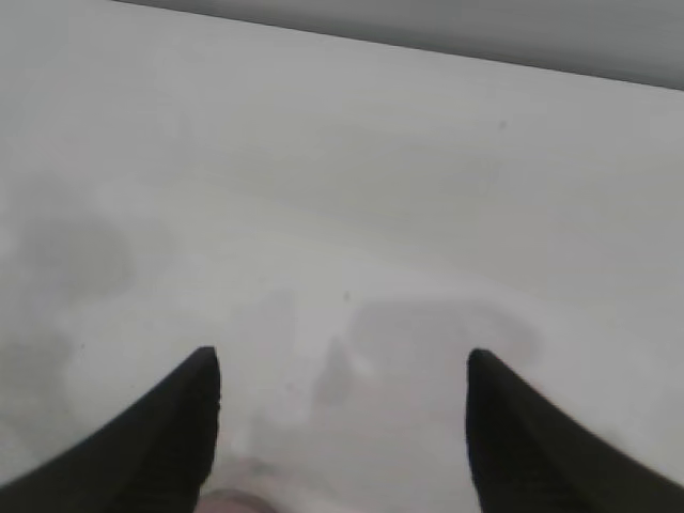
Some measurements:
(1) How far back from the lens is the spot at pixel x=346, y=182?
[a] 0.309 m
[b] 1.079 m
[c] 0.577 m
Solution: [a]
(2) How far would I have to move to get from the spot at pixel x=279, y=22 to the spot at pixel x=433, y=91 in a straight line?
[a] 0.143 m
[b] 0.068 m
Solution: [a]
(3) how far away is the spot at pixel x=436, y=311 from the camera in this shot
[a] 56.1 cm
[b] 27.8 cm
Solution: [b]
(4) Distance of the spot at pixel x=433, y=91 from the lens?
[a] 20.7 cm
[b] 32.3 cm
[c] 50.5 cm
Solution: [b]
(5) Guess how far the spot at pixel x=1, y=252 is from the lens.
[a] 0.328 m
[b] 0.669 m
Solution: [a]
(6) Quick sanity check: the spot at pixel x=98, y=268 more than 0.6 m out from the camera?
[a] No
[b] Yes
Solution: [a]
